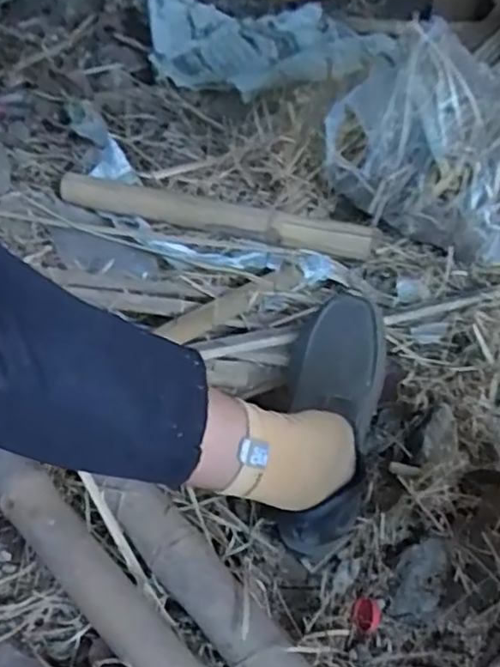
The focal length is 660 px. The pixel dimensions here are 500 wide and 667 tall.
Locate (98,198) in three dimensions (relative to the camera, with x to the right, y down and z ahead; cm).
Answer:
(-21.2, -18.3, 99.0)

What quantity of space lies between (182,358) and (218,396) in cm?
5.4

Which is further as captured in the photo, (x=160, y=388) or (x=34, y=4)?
(x=34, y=4)

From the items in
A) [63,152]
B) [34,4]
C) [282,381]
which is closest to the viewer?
[282,381]

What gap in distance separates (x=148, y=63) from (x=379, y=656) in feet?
3.800

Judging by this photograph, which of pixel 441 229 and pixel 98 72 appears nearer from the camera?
pixel 441 229

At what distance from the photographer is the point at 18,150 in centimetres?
110.6

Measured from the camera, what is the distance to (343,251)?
2.933 feet

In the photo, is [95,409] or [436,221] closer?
[95,409]

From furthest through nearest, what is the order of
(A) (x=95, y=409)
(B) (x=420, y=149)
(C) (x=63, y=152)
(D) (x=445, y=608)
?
1. (C) (x=63, y=152)
2. (B) (x=420, y=149)
3. (D) (x=445, y=608)
4. (A) (x=95, y=409)

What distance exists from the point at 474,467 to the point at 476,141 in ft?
1.324

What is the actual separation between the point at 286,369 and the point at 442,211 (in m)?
0.302

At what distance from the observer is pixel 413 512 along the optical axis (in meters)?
0.620

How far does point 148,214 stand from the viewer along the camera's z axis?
977 mm

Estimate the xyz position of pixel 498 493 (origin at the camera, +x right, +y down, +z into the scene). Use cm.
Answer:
(25.4, 16.2, 63.8)

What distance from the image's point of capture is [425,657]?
0.548 m

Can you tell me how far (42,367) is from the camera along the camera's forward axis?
1.495ft

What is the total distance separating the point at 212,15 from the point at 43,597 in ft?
3.809

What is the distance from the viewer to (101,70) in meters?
1.322

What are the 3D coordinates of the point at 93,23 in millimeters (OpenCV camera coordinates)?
(-302, -596, 1440)

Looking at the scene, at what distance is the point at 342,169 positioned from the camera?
0.935 metres

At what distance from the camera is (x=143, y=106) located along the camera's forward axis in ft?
4.104

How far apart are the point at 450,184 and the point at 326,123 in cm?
19.3
